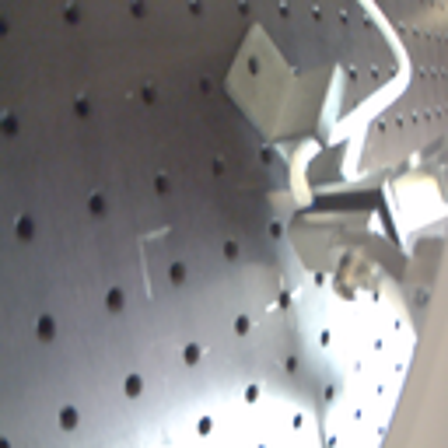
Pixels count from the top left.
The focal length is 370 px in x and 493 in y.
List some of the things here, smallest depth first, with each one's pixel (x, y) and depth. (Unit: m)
1. white bent tube: [306, 152]; 0.139 m
2. white bent tube: [362, 117]; 0.150 m
3. metal angle bracket: [281, 103]; 0.156 m

